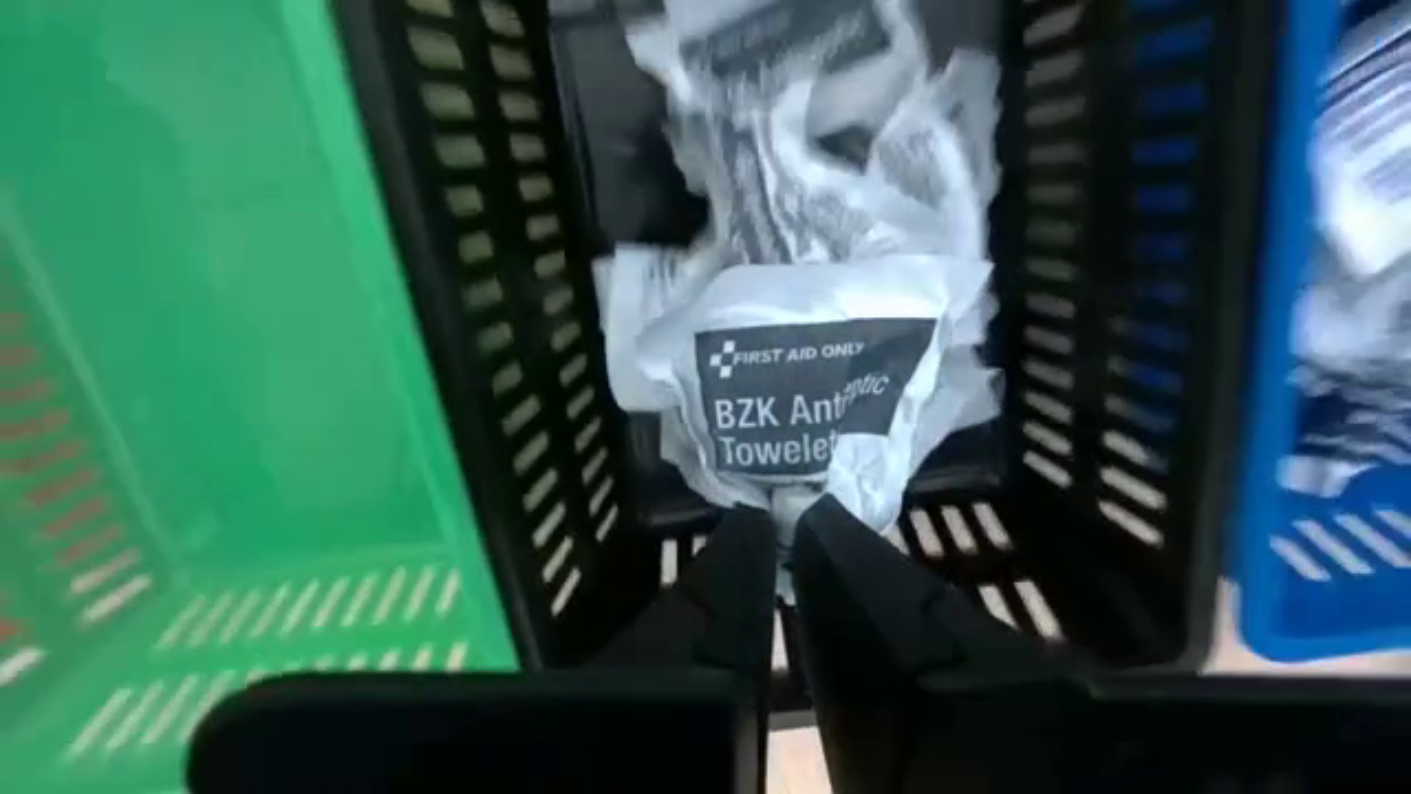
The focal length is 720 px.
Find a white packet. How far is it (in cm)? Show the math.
Position in the image: (814, 398)
Edge pixels: (640, 350), (934, 396)
Span in pixels = √((934 − 640)² + (396 − 350)²) = 298 px
True span ≈ 4.8 cm
Distance = focal length × true span / span in pixels = 720 × 4.8 / 298 = 11.6 cm
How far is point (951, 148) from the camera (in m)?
0.126
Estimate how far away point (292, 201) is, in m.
0.138
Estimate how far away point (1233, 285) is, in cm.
9.4
